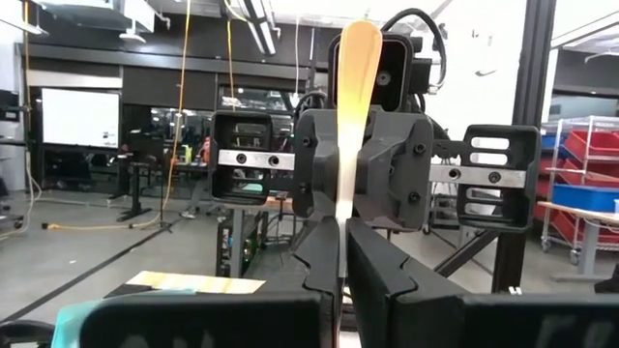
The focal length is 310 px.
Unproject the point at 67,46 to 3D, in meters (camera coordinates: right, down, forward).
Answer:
(-3.394, -1.800, 4.280)

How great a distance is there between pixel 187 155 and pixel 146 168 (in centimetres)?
48.8

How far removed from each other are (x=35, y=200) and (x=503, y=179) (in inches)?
220.89

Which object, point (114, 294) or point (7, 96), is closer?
point (114, 294)

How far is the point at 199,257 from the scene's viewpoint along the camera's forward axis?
2.877 m

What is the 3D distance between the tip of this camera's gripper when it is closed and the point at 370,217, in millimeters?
37

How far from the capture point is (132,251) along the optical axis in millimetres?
2874

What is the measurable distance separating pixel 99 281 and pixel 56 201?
285.9 centimetres

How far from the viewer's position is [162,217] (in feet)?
12.541

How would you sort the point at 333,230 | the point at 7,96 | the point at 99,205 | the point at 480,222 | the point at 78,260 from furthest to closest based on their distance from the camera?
the point at 99,205
the point at 7,96
the point at 78,260
the point at 480,222
the point at 333,230

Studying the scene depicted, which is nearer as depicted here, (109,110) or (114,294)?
(114,294)

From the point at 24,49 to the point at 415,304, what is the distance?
5951mm

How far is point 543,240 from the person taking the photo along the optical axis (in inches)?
153.82

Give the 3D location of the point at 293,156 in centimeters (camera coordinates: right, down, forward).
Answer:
(-1.1, -1.2, 18.3)

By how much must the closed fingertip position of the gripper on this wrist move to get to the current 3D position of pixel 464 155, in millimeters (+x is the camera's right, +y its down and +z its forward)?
(70, -31, 54)

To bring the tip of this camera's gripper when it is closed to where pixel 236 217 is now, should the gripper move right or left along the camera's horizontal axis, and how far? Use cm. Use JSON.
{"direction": "left", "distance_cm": 47.5}

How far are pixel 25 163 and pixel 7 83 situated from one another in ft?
3.402

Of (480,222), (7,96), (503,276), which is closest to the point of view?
(480,222)

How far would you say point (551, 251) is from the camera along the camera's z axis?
3.787 m

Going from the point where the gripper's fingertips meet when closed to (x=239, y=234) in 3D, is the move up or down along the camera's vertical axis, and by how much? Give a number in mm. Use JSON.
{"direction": "down", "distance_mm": 333}

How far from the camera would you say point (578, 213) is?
2847 millimetres

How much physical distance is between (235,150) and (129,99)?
5102 mm

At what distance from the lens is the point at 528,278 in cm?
298.0

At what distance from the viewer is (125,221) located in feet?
12.150

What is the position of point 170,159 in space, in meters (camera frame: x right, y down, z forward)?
(-1.694, -0.204, 3.724)

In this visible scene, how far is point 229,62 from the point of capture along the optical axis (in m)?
4.518
